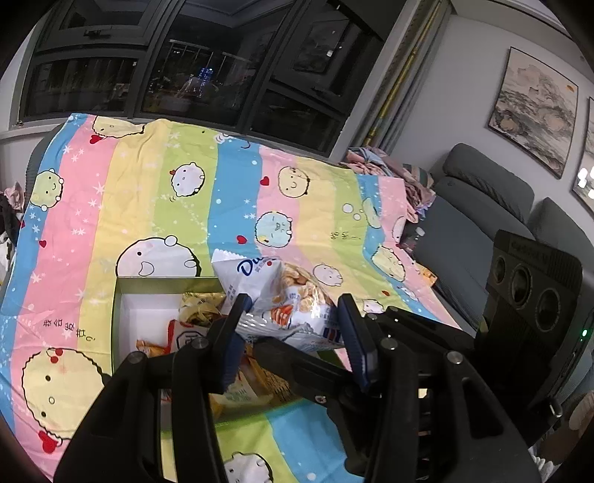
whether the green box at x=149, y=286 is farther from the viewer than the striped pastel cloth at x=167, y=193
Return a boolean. false
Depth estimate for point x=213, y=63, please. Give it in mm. I'd say 770 millimeters.
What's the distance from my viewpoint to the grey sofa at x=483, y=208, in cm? I'd estimate 82 centimeters.
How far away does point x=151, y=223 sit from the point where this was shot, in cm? Around 39 centimeters.
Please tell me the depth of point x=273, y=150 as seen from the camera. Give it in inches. It's 23 inches away.
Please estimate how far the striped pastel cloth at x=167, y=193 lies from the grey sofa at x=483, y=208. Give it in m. Best guess: 1.23 meters.
